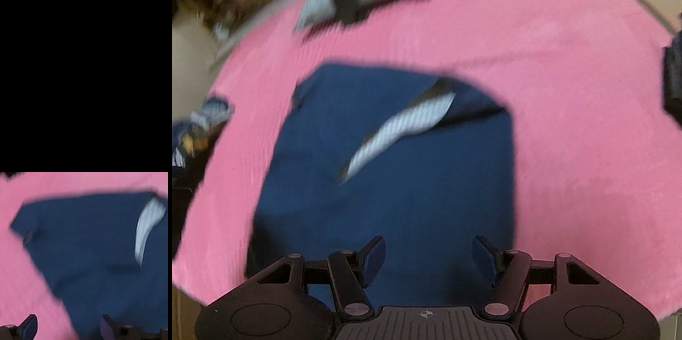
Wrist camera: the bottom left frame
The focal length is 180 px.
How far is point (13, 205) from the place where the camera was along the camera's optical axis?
469 millimetres

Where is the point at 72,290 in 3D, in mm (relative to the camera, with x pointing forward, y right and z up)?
(356, -23, -69)

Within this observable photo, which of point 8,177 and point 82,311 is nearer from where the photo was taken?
point 82,311

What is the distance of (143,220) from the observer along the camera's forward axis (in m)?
0.432

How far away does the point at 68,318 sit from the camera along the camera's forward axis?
0.331 meters

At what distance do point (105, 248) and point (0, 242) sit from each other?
256 mm

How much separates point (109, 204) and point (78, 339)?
334mm

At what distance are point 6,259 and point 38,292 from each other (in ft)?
0.388

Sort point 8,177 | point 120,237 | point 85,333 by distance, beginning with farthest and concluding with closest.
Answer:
point 8,177 → point 120,237 → point 85,333

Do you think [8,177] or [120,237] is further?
[8,177]

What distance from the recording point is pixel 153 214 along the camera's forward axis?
17.37 inches

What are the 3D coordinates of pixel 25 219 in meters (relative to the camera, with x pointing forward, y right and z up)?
(0.440, -0.150, 0.096)

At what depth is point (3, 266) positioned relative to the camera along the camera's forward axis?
38.5cm

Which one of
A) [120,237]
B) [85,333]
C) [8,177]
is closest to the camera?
[85,333]

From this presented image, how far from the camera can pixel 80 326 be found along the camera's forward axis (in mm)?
323

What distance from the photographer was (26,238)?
16.35 inches

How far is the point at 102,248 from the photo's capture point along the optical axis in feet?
1.298

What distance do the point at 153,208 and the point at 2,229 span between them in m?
0.406

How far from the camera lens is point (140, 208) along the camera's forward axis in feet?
1.469

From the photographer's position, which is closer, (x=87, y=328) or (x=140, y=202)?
(x=87, y=328)

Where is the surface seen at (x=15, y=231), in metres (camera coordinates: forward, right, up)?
(0.427, -0.171, 0.065)

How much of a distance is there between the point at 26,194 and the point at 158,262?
40.1 centimetres

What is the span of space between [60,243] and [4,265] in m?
0.140
